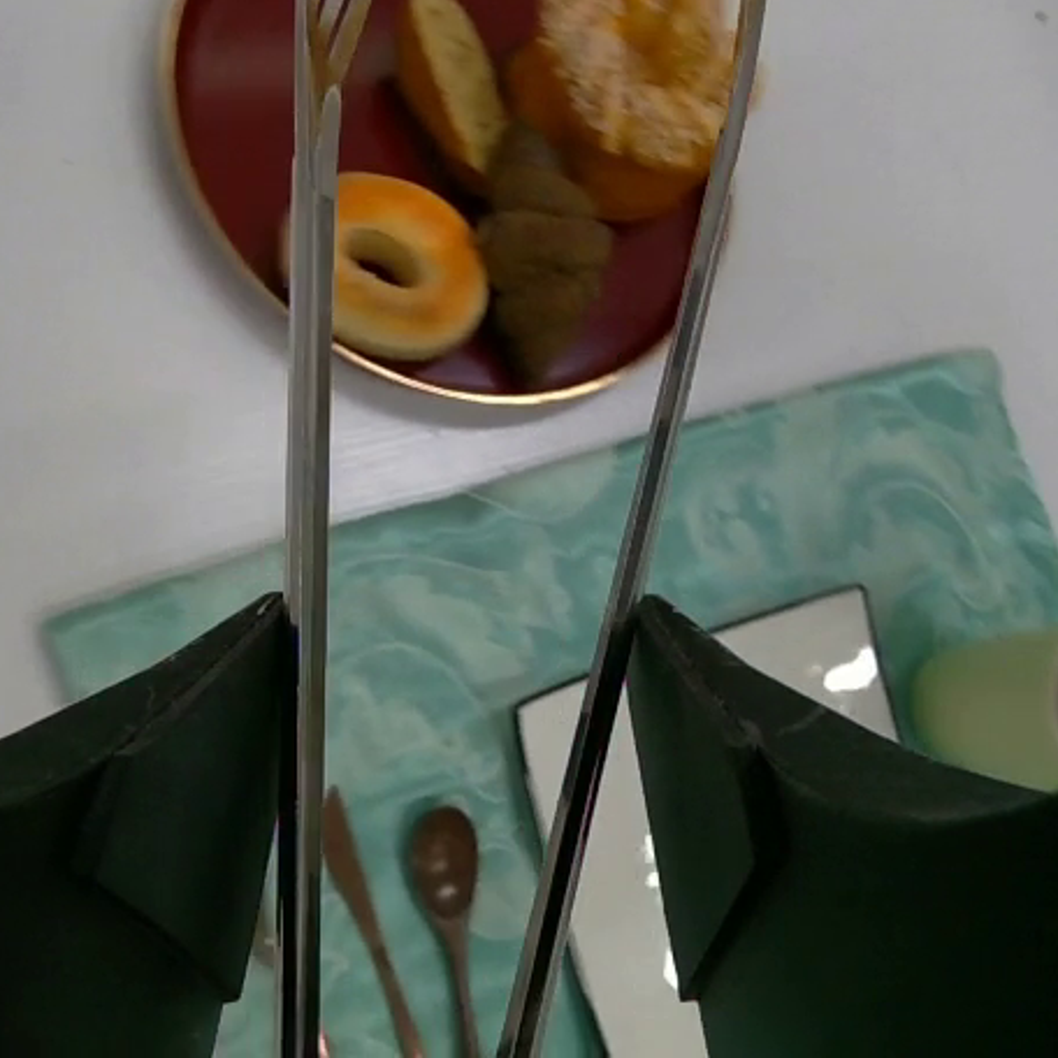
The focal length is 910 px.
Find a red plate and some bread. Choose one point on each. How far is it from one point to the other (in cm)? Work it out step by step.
Red plate: at (226, 54), depth: about 43.9 cm
Bread: at (448, 82), depth: about 43.4 cm
Offset in the image plane: about 11.0 cm
Depth offset = 43.9 - 43.4 = 0.5 cm
Total distance = sqrt(offset in the image plane^2 + depth offset^2) = sqrt(11.0^2 + 0.5^2) = 11.0 cm
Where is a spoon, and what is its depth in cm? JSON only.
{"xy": [444, 838], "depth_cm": 39.7}
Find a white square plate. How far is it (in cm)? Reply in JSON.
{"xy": [815, 646], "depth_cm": 47.8}
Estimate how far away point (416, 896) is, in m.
0.399
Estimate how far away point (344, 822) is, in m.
0.396
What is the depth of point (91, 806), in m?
0.075
